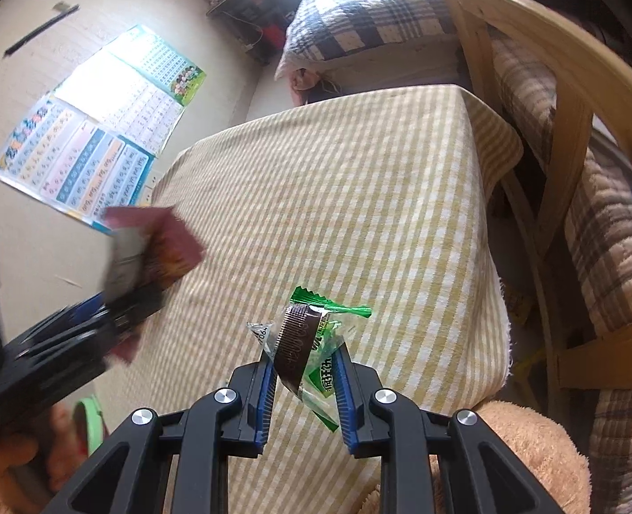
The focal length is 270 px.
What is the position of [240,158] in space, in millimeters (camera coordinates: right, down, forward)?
(-98, -133, 336)

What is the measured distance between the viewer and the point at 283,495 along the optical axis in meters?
0.134

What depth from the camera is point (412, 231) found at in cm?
17.0

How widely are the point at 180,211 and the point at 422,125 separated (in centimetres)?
34.9

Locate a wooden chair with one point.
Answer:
[568, 126]

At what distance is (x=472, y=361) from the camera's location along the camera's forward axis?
129 mm

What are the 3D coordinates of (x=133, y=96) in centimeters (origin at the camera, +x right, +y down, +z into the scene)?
(-76.9, -72.0, 83.0)

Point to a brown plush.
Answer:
(550, 452)

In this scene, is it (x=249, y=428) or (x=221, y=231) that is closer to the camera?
(x=249, y=428)

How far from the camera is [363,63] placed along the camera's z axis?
0.310 m

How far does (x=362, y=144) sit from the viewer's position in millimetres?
227

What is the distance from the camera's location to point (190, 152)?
46.7 centimetres

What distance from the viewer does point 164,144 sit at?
963 millimetres

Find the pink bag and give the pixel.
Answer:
[156, 241]

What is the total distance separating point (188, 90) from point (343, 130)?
53.70 inches

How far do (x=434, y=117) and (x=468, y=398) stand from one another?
0.212 metres

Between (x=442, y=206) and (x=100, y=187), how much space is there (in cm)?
97.7

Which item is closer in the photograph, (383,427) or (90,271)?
(383,427)

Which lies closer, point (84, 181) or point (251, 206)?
point (251, 206)

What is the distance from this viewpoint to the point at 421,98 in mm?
213
